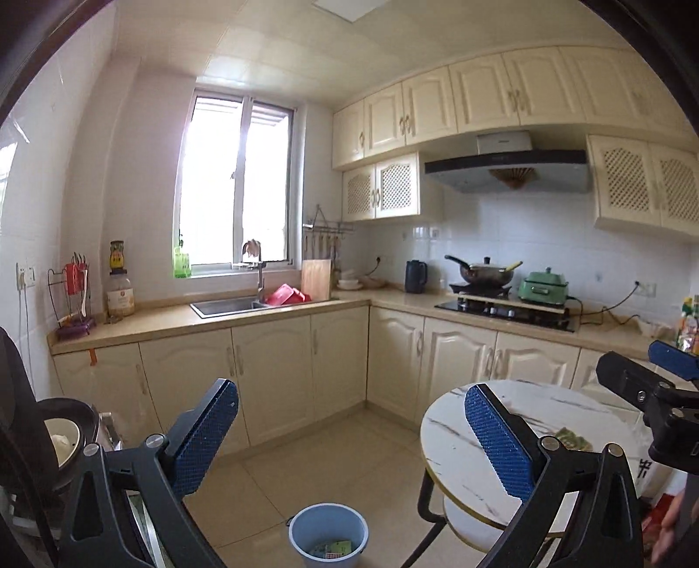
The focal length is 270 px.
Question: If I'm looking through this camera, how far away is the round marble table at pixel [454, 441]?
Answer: 0.39 metres

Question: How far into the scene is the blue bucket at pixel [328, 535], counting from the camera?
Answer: 0.72 metres

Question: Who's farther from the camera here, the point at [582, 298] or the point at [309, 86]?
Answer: the point at [309, 86]

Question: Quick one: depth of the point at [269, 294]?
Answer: 1.72 metres

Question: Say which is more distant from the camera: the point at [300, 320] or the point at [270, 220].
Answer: the point at [270, 220]

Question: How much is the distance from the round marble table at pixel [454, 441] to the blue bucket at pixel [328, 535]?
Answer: 0.71 metres

